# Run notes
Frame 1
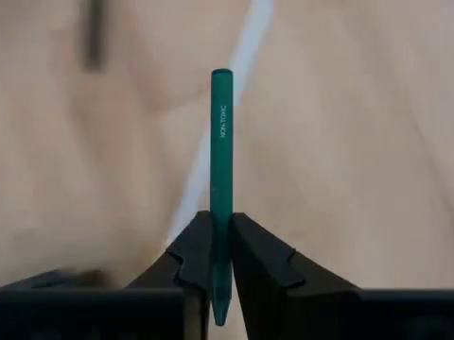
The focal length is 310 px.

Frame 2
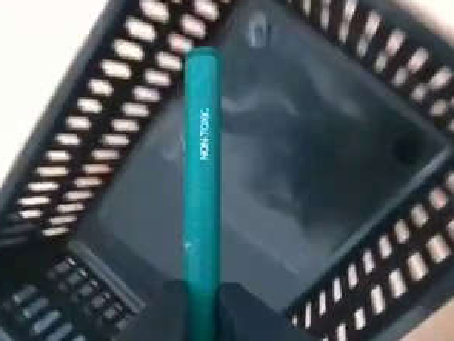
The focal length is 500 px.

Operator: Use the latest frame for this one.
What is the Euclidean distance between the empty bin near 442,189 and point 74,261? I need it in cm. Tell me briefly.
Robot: I'd say 13.9 centimeters.
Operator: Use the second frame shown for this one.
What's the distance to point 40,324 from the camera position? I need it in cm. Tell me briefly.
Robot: About 17.0 centimeters.
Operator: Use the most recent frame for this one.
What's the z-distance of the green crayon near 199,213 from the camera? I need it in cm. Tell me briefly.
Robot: That's 10.0 centimeters.
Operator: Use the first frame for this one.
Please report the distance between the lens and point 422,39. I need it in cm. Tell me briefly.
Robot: Approximately 17.0 centimeters.
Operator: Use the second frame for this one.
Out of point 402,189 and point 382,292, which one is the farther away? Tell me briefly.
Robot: Point 402,189 is farther.
